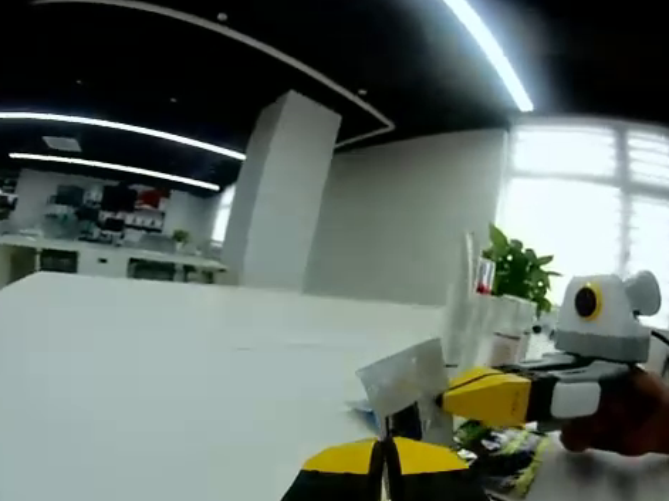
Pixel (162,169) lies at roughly 4.88m from the camera.
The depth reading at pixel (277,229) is 2.75m.
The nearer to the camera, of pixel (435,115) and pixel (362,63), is pixel (362,63).
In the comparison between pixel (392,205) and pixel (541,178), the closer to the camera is pixel (541,178).
